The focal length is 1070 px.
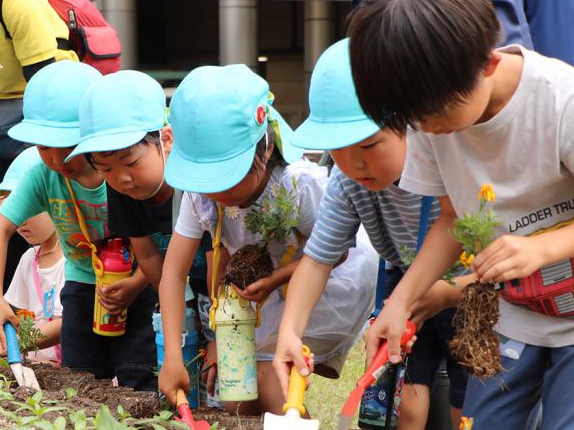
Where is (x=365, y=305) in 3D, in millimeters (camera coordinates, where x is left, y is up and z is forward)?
(-261, -301, 3566)

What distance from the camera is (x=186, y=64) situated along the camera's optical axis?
16918mm

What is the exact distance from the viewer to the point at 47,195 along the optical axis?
394cm

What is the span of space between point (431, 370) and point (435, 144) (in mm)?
1142

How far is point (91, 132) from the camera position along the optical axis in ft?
11.3

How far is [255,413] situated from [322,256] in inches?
36.3

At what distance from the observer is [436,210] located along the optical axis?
288 centimetres

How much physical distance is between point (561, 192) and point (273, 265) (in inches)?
47.5

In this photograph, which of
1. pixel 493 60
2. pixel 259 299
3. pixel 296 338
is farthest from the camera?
pixel 259 299

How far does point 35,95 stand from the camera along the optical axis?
12.6 feet

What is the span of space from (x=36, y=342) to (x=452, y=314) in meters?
1.53

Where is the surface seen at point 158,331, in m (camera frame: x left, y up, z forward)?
(0.42, -0.38, 3.52)

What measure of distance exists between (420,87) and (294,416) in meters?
0.84

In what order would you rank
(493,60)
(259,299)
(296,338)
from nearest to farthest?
(493,60)
(296,338)
(259,299)

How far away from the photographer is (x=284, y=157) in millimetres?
3215

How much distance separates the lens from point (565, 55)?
2.75 meters

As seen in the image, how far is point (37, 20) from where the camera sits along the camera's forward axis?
4261 millimetres

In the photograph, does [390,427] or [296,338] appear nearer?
[296,338]

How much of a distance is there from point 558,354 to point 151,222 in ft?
5.55

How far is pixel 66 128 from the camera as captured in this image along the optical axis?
3.76m

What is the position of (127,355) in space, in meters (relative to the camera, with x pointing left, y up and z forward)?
(0.60, -0.53, 4.01)

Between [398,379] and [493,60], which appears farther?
[398,379]

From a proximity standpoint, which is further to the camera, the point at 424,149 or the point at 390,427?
the point at 390,427
